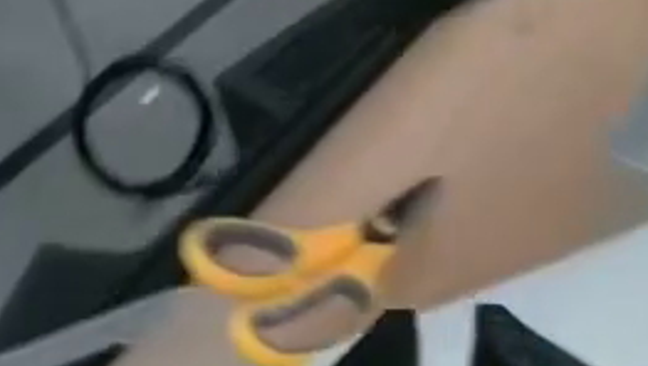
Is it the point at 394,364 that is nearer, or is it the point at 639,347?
the point at 394,364

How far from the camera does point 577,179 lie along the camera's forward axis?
42.6 centimetres

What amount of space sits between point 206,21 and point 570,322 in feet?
6.401

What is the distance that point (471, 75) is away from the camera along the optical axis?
0.497 m

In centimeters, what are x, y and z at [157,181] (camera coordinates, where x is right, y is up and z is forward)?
(-33.6, 0.2, 164.6)

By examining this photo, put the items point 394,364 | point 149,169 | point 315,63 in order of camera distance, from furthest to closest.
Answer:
point 149,169, point 315,63, point 394,364

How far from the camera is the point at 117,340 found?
372 mm

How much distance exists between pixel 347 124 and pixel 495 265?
135 millimetres

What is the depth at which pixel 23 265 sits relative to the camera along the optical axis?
1.584 m

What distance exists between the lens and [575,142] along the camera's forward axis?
0.446 metres

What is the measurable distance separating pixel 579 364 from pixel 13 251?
1663 millimetres

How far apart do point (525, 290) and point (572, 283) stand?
18 millimetres

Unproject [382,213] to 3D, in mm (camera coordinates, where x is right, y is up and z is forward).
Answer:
(31, -16, 415)

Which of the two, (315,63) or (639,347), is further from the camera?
(315,63)

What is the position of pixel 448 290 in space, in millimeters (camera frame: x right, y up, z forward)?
(61, -52, 387)

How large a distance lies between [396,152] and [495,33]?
0.127 m

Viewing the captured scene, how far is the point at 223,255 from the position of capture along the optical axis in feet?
1.059

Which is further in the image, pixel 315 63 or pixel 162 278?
pixel 315 63

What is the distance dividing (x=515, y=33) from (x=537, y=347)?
1.509 feet

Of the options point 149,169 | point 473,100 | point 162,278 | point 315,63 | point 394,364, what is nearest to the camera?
point 394,364

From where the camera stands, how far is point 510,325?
0.318 ft

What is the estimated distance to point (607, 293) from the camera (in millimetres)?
289

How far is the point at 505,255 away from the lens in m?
0.397
